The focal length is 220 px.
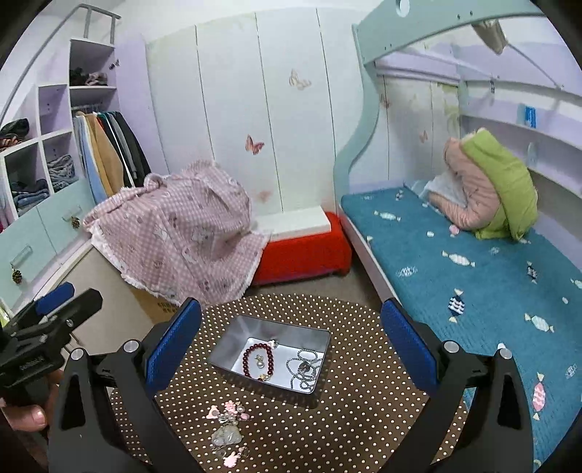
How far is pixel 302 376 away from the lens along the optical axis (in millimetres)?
273

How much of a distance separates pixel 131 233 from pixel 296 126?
1.103 m

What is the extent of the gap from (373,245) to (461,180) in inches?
25.69

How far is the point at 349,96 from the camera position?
1193 millimetres

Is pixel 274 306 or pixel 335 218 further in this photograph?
pixel 335 218

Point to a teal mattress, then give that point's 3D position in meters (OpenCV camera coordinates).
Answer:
(473, 269), at (0.767, 0.135, 0.708)

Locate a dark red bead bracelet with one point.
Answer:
(248, 358)

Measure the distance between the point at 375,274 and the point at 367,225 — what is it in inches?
11.81

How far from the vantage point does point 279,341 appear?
1.059 ft

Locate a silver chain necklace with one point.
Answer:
(303, 368)

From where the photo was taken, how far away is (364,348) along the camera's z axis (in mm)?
298

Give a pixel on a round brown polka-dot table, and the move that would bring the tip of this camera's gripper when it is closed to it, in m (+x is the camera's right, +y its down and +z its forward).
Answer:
(357, 404), offset (0.085, 0.180, 0.094)

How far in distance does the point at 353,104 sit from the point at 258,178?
799 millimetres

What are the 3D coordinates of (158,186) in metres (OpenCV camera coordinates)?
(-0.726, -0.282, 1.062)

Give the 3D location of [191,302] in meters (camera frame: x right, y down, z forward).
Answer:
(-0.048, 0.032, 0.098)

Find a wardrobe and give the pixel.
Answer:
[54, 174]

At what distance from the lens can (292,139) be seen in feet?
4.359

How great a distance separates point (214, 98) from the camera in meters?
1.148

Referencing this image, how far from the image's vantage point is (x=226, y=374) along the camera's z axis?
0.245m

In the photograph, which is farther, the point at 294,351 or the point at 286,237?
the point at 286,237

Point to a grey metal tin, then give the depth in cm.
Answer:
(236, 336), 31.1 cm

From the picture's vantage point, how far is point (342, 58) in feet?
3.472

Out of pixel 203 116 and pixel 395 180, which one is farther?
pixel 395 180
